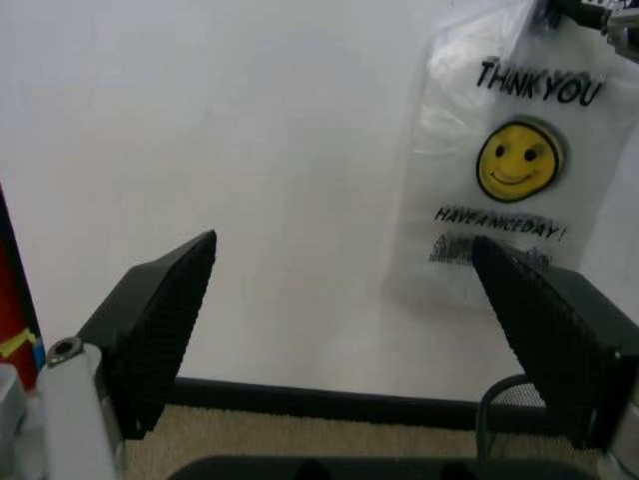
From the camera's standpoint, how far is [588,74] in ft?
1.426

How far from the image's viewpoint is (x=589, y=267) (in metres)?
0.538

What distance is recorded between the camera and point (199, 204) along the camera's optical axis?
0.515 metres

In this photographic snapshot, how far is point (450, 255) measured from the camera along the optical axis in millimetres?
507

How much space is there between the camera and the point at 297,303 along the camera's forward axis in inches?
22.33

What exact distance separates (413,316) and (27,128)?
0.651m

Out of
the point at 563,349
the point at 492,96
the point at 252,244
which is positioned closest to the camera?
the point at 563,349

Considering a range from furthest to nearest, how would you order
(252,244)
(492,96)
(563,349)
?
(252,244), (492,96), (563,349)

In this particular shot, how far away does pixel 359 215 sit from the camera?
0.515 metres

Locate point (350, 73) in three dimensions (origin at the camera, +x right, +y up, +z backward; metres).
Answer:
(0.047, 0.177, -0.452)

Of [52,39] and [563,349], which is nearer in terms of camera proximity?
[563,349]

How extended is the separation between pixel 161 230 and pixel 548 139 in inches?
23.54

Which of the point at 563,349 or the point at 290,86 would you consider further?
the point at 290,86

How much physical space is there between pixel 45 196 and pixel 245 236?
0.322 m

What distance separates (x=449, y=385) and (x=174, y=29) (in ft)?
2.102

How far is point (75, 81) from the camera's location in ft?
1.509

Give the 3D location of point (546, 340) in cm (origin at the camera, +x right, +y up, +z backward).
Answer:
(6.1, -2.0, -8.6)

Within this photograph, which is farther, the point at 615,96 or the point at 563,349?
the point at 615,96

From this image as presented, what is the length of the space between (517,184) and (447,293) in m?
0.160

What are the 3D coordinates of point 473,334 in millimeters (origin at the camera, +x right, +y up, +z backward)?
(281, -123, -581)

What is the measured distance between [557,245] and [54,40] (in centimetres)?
77.4

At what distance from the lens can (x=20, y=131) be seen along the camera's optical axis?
19.05 inches

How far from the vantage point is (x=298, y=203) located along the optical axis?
511 mm
